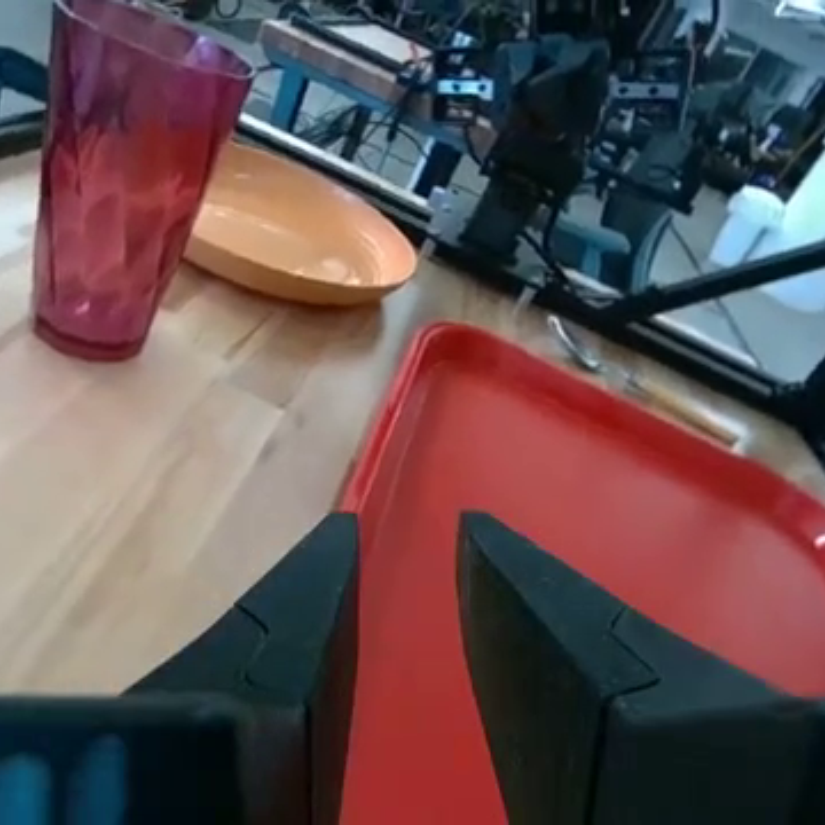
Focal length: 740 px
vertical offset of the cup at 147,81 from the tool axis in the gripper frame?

up by 8.2 centimetres

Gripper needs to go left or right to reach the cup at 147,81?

left

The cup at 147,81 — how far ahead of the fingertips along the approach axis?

about 24.0 centimetres

